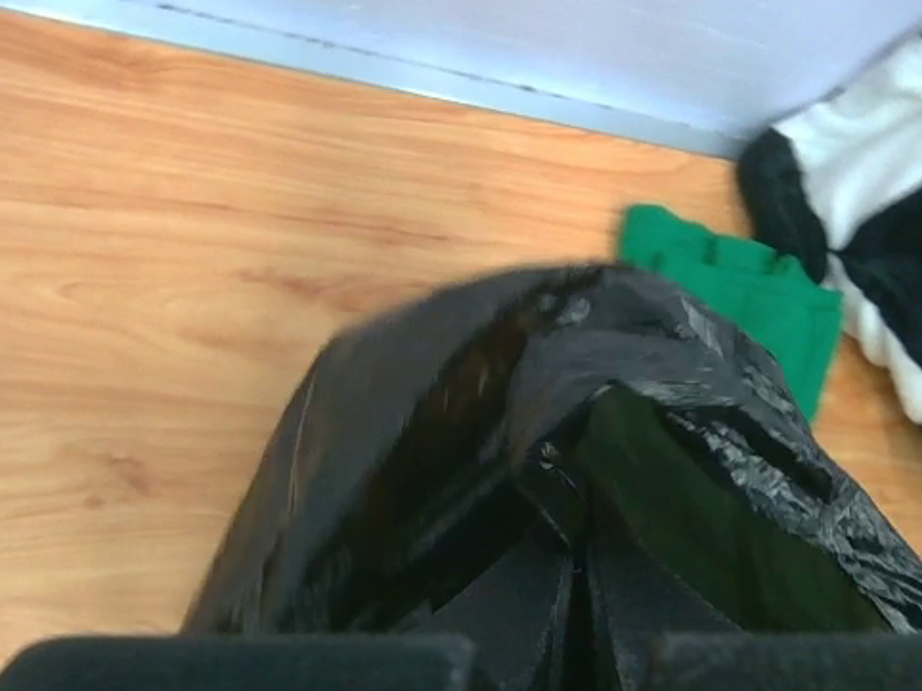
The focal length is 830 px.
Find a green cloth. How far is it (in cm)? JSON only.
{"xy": [746, 282], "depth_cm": 56.2}
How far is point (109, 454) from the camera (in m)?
0.40
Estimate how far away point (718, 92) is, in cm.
60.2
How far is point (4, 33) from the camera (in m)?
0.42
